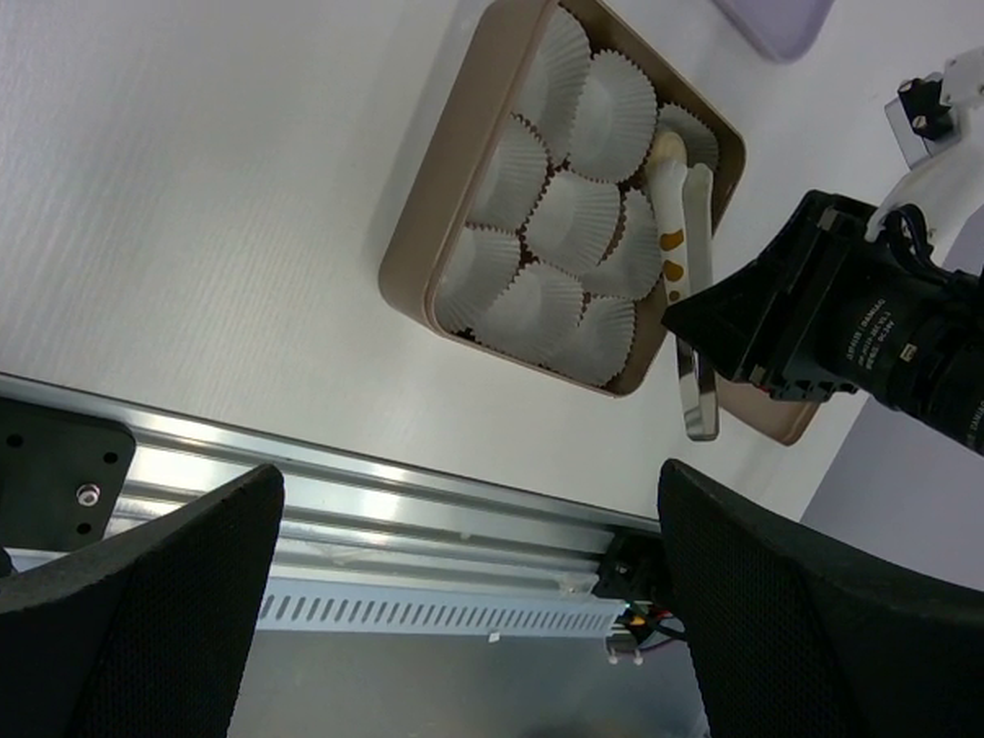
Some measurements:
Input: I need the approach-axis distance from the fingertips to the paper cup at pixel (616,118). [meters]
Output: 0.301 m.
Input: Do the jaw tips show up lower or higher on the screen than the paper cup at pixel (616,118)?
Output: Lower.
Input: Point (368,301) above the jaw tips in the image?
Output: Yes.
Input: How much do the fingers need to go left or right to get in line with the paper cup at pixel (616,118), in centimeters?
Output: Right 9.1 cm.
